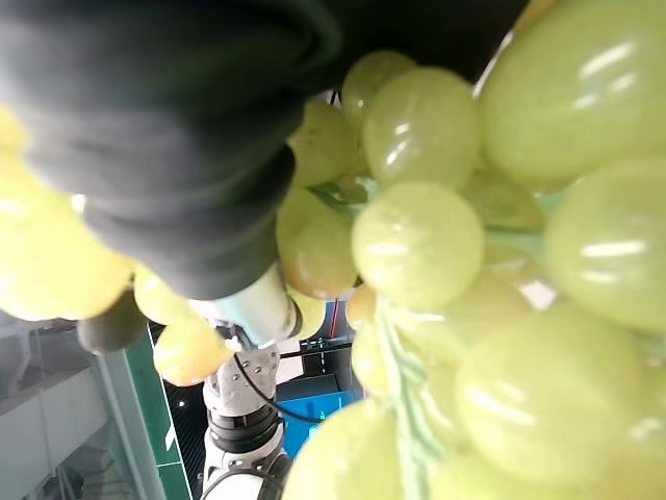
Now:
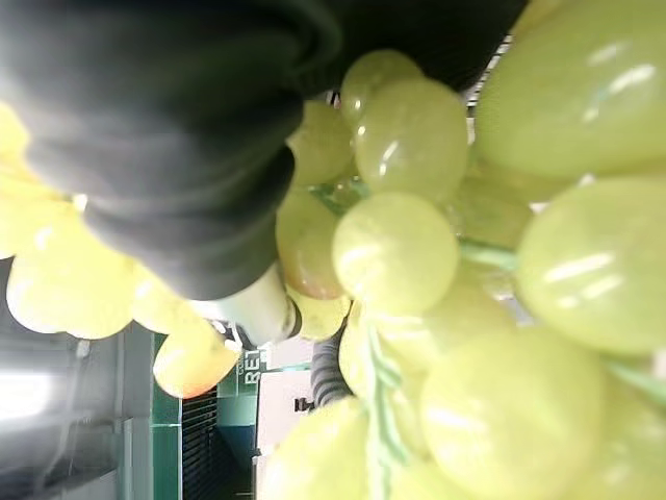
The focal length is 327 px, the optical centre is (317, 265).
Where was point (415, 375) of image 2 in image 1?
moved
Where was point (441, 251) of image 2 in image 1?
moved
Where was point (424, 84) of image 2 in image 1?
moved
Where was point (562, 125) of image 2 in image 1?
moved
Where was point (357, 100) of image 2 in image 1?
moved
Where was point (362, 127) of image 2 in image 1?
moved
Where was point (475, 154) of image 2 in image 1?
moved
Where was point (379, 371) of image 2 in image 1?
moved
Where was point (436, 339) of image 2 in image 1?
moved
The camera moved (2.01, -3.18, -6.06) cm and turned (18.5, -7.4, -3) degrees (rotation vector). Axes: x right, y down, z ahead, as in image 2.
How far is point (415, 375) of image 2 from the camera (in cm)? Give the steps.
Match in image 1: it moved, so can't triangulate
Depth by eye ≈ 6.9 cm
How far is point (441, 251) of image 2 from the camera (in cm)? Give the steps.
Match in image 1: it moved, so can't triangulate
Depth by eye ≈ 6.4 cm
